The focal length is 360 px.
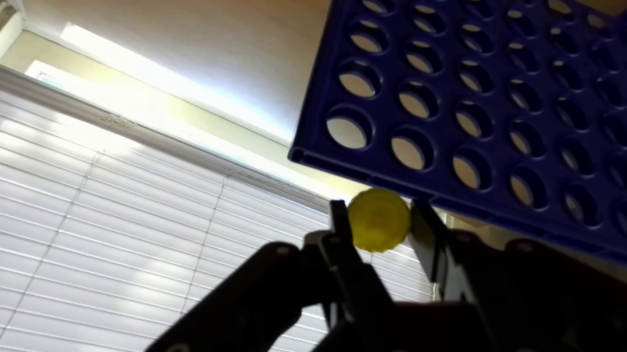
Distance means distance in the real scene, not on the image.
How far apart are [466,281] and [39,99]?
638mm

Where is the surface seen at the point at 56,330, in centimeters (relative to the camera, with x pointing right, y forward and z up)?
(-33.4, 46.3, -19.5)

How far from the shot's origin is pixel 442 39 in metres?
0.214

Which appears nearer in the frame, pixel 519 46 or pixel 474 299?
pixel 474 299

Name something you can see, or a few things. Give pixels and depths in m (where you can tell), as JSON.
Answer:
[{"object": "blue rack", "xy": [443, 128]}, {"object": "yellow disc", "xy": [378, 224], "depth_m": 0.155}]

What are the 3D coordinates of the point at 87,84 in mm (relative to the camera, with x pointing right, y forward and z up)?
(-383, 604, 158)

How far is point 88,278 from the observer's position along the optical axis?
0.495 m

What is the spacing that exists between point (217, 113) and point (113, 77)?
181mm

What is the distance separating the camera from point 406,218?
6.17 inches

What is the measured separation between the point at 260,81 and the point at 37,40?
1.255ft

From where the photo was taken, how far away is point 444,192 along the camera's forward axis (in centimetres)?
17.5

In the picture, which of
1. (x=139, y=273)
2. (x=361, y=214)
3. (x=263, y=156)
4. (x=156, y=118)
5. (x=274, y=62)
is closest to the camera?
(x=361, y=214)

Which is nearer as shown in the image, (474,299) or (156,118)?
(474,299)

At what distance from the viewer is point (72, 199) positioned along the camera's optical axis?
1.681 ft

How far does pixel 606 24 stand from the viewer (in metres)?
0.274

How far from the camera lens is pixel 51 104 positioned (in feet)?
1.753

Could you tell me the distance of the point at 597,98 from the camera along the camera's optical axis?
0.233 m
